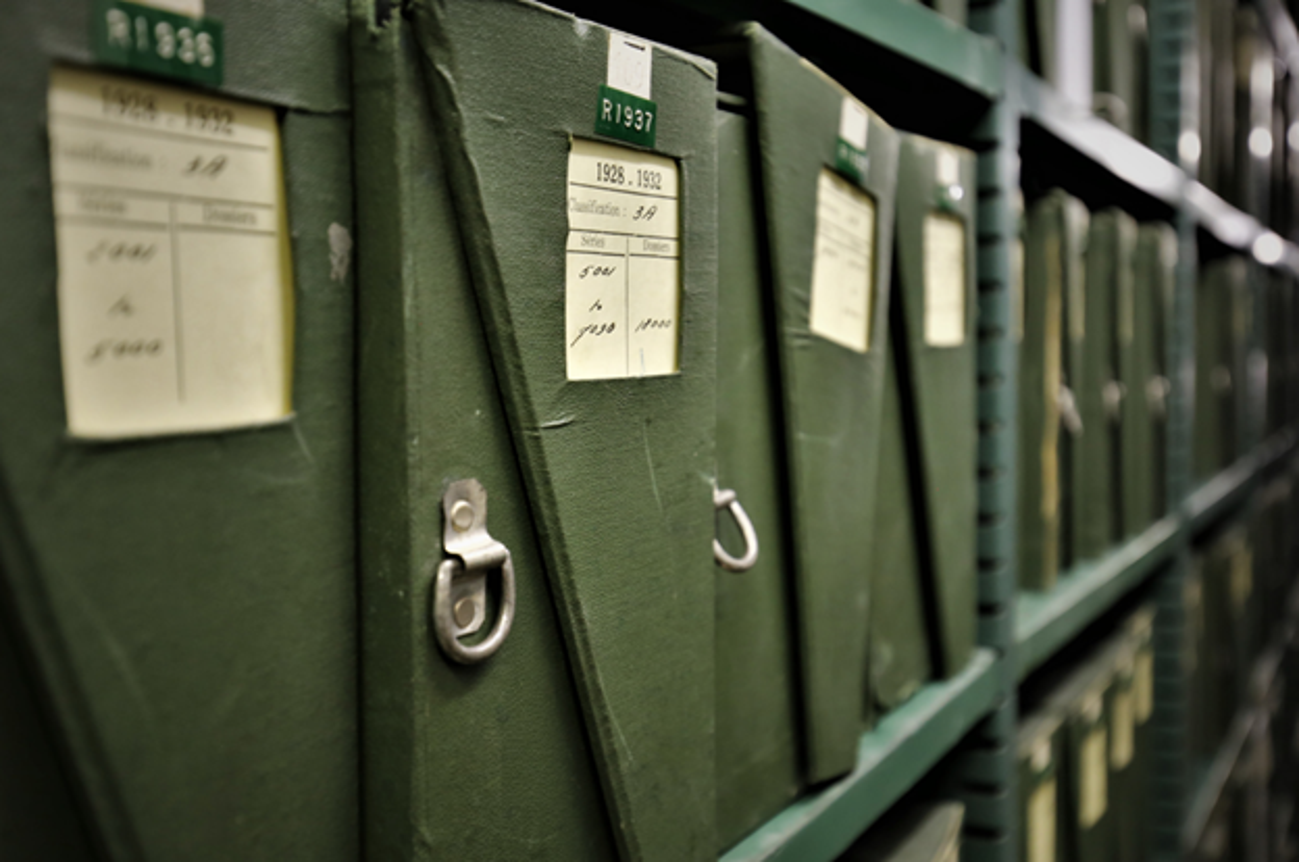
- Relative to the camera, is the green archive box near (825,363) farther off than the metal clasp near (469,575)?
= Yes
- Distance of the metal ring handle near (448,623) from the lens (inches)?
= 18.3
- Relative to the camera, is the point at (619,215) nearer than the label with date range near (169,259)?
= No
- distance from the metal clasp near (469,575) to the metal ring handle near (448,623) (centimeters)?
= 2.1
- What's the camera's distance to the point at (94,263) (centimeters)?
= 40.4
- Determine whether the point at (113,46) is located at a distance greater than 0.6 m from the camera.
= No
